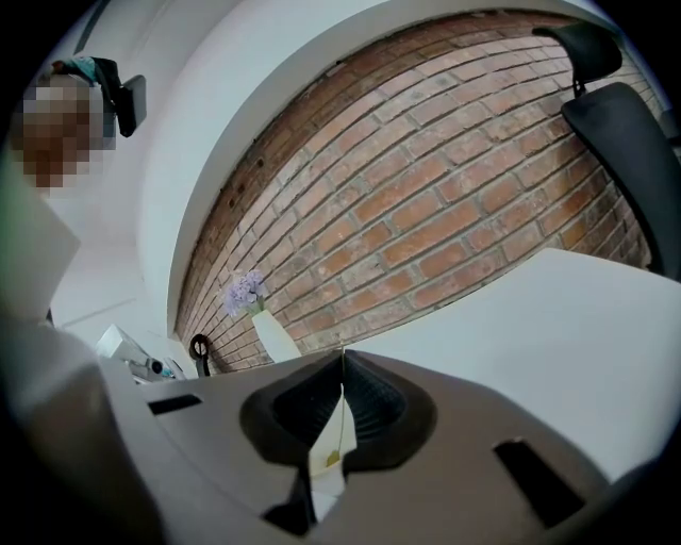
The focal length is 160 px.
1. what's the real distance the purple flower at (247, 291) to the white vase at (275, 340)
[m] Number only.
0.148
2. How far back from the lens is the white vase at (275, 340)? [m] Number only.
0.388
